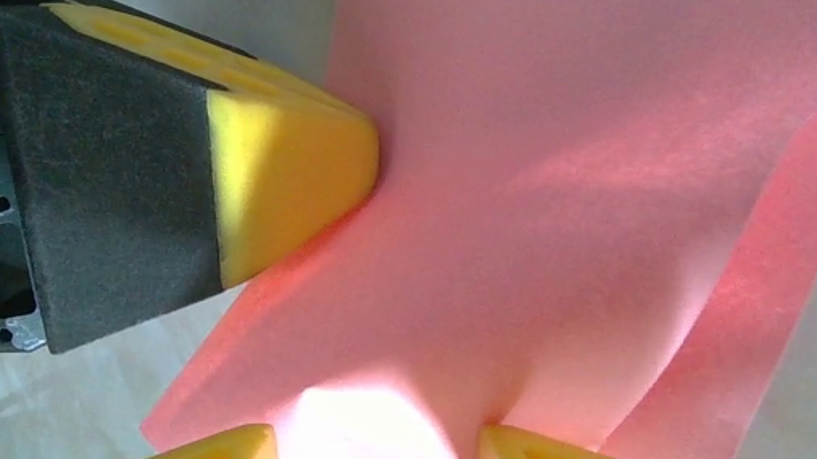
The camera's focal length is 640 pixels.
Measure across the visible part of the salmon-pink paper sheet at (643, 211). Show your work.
Actual size ≈ 8.4 cm
Edge pixels: (369, 112), (814, 273)
Size in pixels = sqrt((814 - 369)^2 + (273 - 112)^2) = 473 px
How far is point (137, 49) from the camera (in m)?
0.104
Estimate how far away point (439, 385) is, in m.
0.122
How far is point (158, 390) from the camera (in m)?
0.199
